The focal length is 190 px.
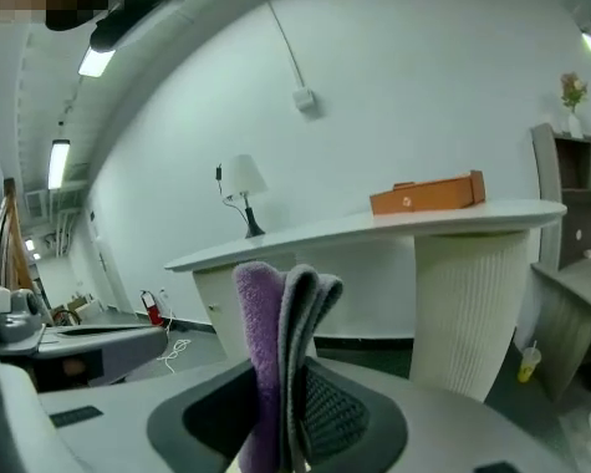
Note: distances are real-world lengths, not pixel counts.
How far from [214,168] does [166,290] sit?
4.389 ft

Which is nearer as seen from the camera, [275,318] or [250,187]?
[275,318]

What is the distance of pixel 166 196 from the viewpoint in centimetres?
129.1

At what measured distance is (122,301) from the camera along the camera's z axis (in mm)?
2302

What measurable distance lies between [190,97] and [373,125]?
1.161 meters

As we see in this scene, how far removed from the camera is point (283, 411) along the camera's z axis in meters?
0.074

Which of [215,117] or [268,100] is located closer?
[268,100]

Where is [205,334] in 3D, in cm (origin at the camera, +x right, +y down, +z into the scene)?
(-78.6, 84.9, 139.9)

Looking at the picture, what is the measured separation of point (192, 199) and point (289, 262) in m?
0.957

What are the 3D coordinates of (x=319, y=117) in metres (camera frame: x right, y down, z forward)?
(0.114, -0.551, 0.817)

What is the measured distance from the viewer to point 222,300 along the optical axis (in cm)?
52.7

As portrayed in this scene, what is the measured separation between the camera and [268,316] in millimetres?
90

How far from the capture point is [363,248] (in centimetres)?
84.1

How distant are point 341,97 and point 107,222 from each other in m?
3.034

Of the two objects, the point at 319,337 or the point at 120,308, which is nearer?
the point at 319,337

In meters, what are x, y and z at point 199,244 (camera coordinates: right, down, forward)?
(-0.684, 0.046, 1.246)

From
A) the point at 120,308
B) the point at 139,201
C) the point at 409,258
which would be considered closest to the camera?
the point at 409,258

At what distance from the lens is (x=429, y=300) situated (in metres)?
0.385

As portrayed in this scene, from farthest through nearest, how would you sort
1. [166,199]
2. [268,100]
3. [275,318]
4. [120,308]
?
[120,308] → [166,199] → [268,100] → [275,318]

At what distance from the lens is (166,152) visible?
1.206 meters

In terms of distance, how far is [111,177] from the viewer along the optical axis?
1.656 metres

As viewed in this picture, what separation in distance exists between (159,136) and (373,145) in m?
1.504

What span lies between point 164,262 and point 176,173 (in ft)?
2.648
